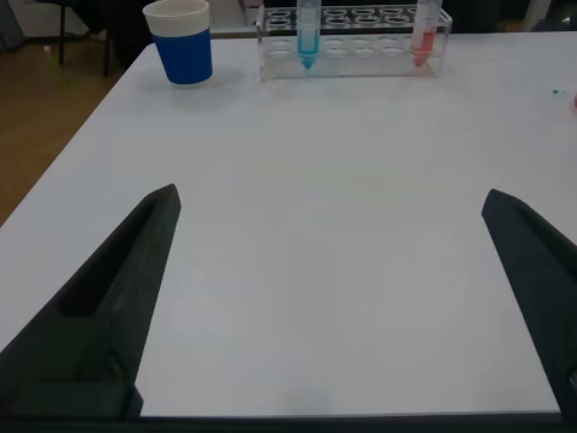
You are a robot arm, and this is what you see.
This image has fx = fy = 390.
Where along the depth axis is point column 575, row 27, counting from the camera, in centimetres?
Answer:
I'd estimate 77.3 centimetres.
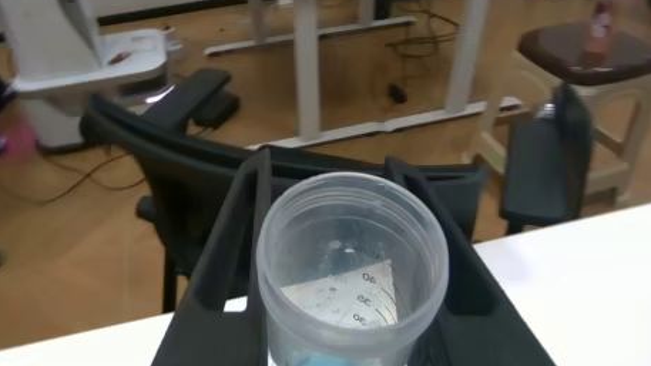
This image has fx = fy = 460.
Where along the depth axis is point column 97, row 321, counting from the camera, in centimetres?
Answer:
I'd estimate 116.6 centimetres.
